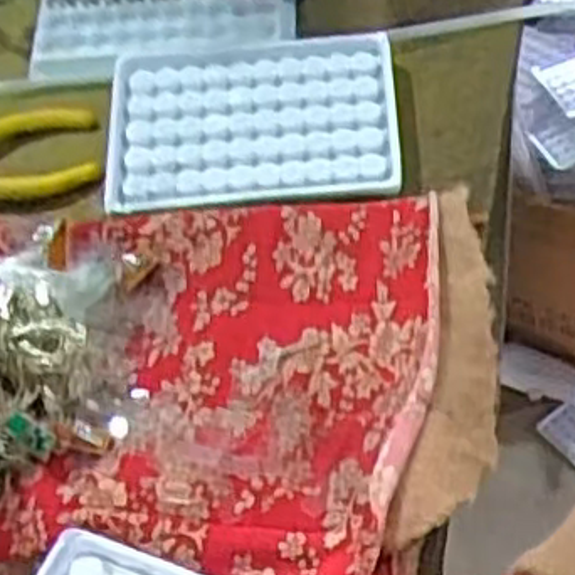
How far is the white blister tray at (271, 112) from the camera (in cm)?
47.2
